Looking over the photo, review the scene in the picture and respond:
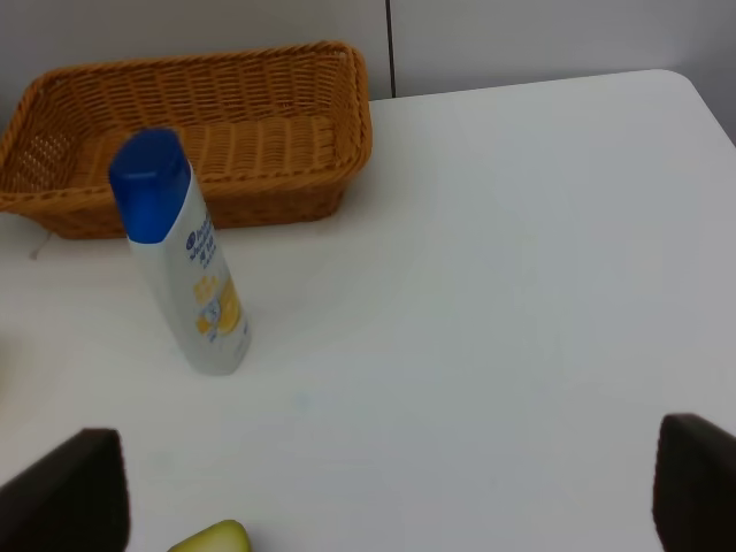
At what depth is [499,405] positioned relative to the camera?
17.43 inches

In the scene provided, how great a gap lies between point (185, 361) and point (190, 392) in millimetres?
27

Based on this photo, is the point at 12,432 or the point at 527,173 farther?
the point at 527,173

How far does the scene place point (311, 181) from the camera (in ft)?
1.695

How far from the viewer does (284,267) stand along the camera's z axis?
0.546 meters

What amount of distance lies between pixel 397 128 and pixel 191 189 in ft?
1.068

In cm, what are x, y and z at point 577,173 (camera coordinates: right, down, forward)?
(17.6, -8.9, 59.8)

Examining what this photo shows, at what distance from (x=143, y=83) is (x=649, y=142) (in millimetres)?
463

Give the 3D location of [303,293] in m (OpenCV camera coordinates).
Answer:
(-0.051, 0.012, 0.525)

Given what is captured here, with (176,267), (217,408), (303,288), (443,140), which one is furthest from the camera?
(443,140)

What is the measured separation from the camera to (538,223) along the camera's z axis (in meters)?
0.558

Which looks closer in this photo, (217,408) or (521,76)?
(217,408)

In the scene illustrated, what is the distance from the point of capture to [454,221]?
22.37 inches

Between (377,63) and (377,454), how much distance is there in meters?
0.424

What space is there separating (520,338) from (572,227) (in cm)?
12.3

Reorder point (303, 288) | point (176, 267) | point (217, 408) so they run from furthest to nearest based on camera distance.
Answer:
point (303, 288) > point (217, 408) > point (176, 267)

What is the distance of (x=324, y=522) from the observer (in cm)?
39.9

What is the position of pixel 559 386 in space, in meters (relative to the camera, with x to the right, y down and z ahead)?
(0.120, 0.070, 0.449)

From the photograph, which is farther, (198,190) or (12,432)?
(12,432)

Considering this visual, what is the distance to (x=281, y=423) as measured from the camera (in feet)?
1.467

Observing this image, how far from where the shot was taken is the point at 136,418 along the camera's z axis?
0.460 m

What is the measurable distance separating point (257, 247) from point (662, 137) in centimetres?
36.9

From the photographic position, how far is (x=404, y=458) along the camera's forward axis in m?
0.423
